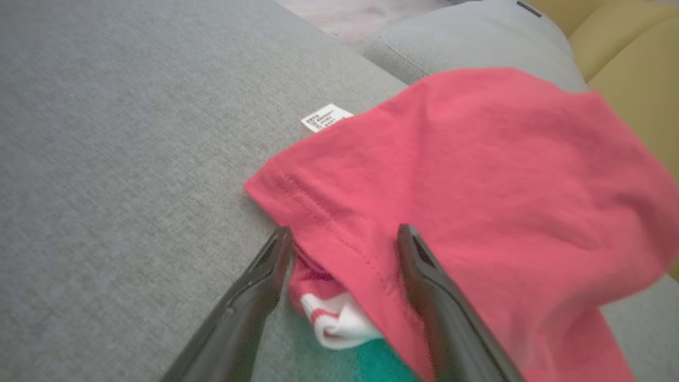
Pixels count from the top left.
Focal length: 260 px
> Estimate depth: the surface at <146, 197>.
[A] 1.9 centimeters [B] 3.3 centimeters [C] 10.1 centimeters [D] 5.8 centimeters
[C] 10.1 centimeters
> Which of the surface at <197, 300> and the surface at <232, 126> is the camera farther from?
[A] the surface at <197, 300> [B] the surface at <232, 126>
[B] the surface at <232, 126>
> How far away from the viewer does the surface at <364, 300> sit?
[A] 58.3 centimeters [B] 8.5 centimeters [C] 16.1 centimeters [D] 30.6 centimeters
[B] 8.5 centimeters
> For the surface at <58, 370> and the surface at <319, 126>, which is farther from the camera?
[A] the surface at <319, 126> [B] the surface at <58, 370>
[A] the surface at <319, 126>
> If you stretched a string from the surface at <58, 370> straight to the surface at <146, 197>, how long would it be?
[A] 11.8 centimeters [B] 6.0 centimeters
[B] 6.0 centimeters
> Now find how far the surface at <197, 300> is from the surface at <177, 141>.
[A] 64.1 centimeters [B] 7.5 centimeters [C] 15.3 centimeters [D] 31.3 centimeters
[B] 7.5 centimeters
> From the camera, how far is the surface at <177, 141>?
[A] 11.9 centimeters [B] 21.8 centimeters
[A] 11.9 centimeters
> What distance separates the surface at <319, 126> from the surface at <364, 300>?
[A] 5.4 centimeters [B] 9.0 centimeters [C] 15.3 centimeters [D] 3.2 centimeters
[B] 9.0 centimeters
